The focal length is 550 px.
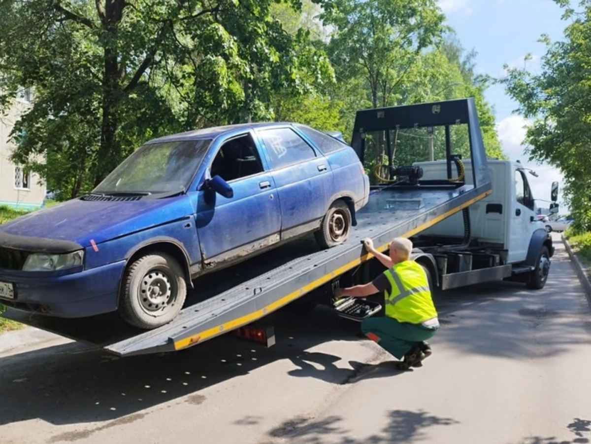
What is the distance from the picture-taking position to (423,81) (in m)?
24.4

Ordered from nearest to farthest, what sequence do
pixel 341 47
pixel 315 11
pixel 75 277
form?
pixel 75 277 → pixel 341 47 → pixel 315 11

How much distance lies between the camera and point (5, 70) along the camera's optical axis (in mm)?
12977

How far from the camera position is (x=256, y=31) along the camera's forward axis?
11.6 m

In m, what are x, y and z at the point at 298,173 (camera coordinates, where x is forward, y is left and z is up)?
(6.02, -0.04, 0.53)

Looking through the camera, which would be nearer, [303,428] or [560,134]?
[303,428]

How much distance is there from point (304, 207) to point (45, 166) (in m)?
15.1

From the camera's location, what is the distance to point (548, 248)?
1150cm

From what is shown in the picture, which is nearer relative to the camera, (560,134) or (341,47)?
(560,134)

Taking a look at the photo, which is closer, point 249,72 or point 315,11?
point 249,72

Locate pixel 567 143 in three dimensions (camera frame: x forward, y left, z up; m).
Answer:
(16.20, -8.00, 2.30)

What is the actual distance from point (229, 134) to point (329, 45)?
711 inches

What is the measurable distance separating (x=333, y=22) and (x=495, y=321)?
1595cm

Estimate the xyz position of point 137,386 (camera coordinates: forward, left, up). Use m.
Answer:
(5.34, 1.54, -1.59)

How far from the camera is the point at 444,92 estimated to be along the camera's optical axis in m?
36.0

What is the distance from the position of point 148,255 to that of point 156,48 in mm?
8281

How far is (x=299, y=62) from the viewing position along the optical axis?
41.3ft

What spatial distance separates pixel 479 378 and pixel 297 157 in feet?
9.89

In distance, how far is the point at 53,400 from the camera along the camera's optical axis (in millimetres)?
4910

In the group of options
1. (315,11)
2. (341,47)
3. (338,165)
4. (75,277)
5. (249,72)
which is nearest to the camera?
(75,277)

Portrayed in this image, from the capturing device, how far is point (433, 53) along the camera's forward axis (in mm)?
25188

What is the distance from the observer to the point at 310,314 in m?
8.48

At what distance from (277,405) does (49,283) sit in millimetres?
2154
